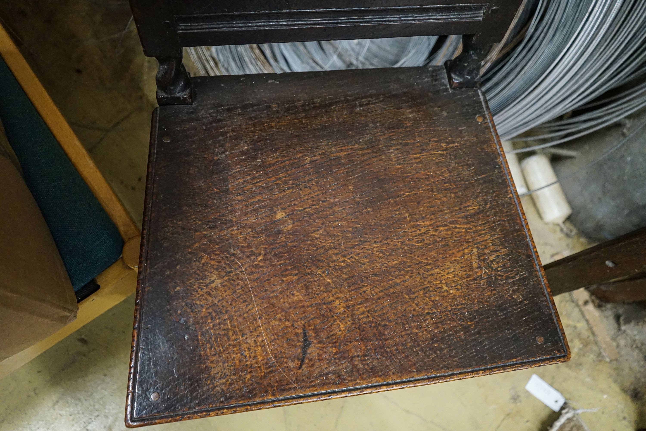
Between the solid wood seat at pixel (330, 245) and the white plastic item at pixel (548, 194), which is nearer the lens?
the solid wood seat
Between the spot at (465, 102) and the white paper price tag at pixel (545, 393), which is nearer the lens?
the spot at (465, 102)
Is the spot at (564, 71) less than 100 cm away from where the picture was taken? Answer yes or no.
yes
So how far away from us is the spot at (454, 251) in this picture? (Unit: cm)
59.0 cm
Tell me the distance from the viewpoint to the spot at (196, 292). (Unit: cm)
55.8 cm
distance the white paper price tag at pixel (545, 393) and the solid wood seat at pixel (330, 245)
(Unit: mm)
586 mm
